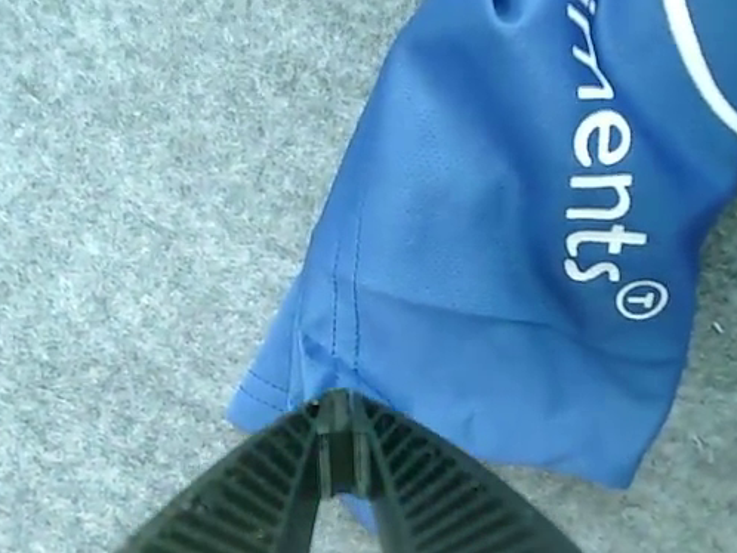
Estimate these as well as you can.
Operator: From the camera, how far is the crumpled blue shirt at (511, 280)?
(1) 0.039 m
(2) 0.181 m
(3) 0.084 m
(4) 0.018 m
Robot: (2) 0.181 m
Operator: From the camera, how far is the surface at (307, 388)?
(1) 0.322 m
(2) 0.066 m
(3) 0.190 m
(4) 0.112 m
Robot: (3) 0.190 m
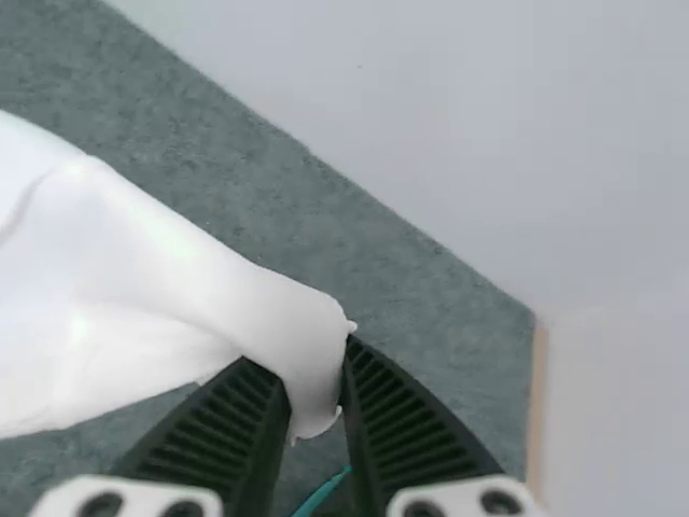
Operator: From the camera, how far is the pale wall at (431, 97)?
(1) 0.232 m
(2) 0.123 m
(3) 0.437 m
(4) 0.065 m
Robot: (3) 0.437 m
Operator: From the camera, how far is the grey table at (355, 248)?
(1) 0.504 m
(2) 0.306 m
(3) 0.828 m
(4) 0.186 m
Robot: (1) 0.504 m
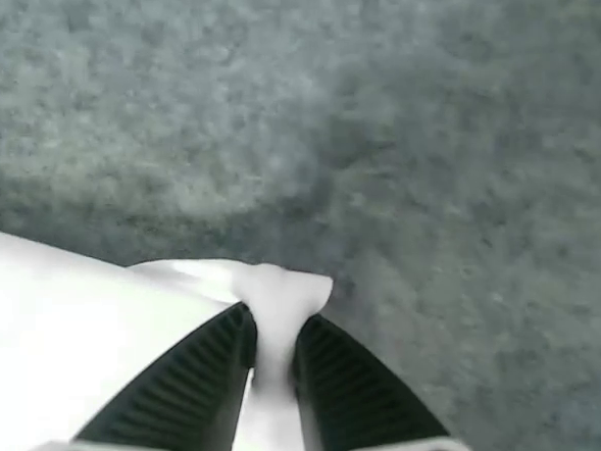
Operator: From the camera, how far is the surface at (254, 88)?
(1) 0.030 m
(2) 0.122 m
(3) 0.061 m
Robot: (2) 0.122 m
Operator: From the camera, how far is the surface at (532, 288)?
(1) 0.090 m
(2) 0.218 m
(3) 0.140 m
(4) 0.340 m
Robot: (3) 0.140 m
